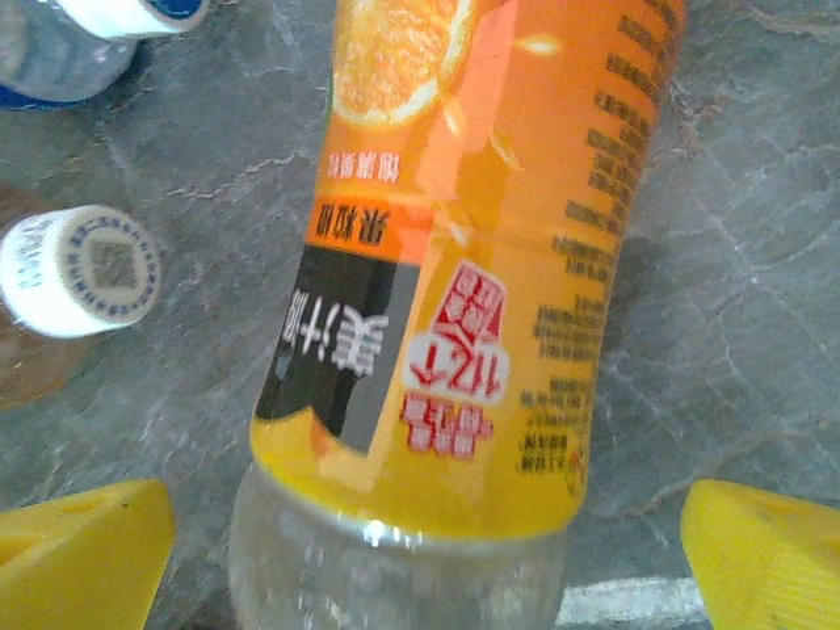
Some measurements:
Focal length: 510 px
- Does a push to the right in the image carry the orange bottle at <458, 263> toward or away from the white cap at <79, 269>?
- Away from.
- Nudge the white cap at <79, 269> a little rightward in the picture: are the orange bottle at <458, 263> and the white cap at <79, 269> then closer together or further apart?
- Closer together.
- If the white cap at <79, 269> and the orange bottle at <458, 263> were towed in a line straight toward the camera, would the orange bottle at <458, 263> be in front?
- Yes.
